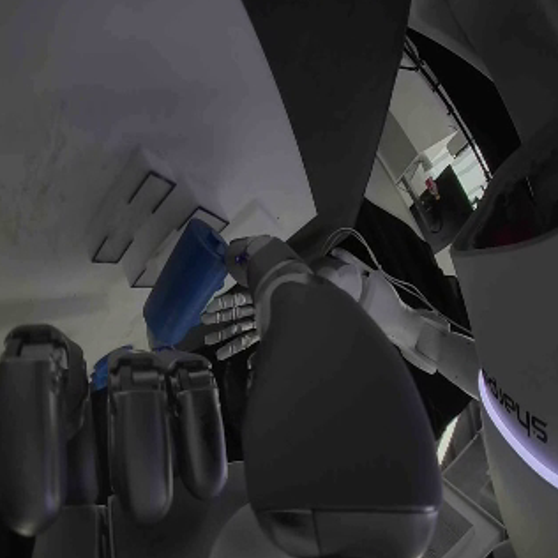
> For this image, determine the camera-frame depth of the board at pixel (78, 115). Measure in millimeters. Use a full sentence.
In this image, the depth of the board at pixel (78, 115) is roughly 58 millimetres.
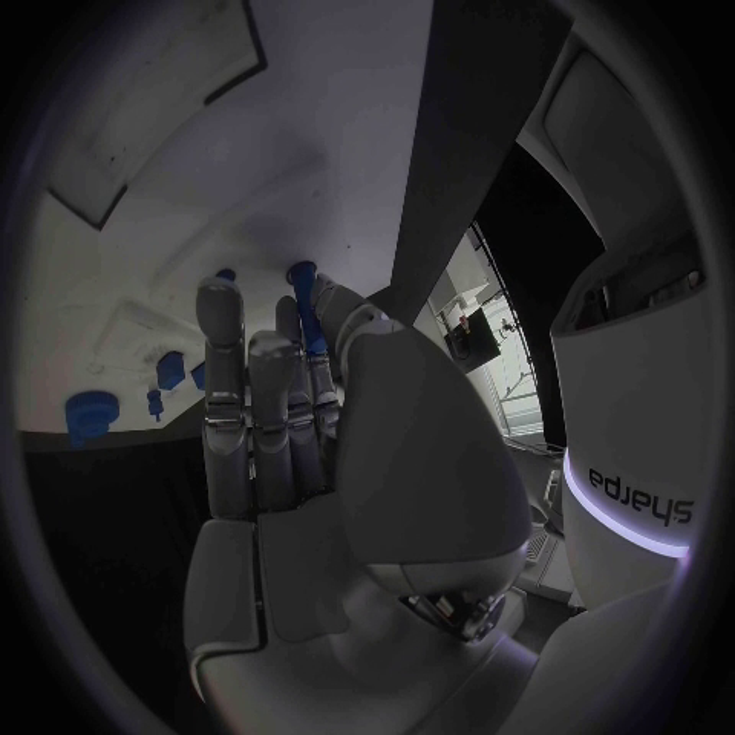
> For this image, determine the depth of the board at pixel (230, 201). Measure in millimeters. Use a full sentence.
In this image, the depth of the board at pixel (230, 201) is roughly 66 millimetres.
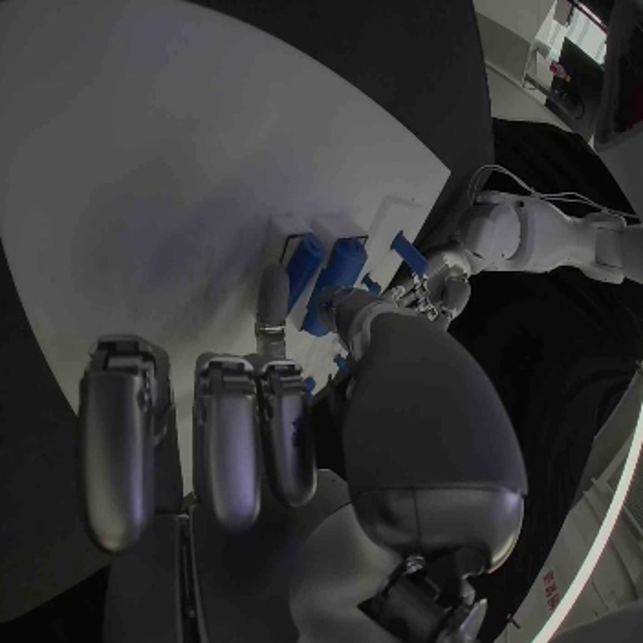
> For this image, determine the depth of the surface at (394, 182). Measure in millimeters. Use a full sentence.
In this image, the depth of the surface at (394, 182) is roughly 193 millimetres.
